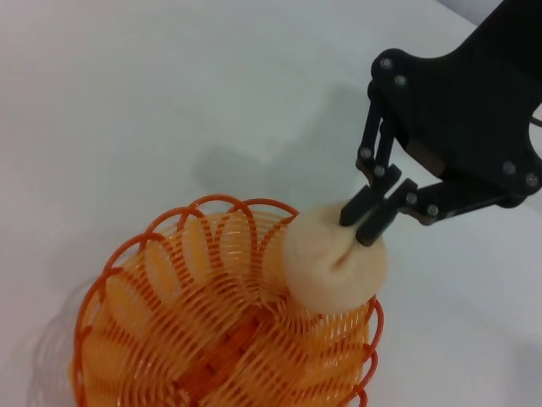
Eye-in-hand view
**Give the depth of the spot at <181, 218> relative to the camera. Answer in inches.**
12.0in.

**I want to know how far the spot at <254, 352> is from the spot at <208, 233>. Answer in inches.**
2.6in.

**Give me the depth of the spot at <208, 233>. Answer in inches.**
12.6in.

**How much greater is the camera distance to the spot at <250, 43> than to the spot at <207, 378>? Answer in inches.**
10.2in.

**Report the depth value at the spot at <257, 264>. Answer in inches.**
13.4in.

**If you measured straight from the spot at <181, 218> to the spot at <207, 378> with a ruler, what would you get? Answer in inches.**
3.1in.

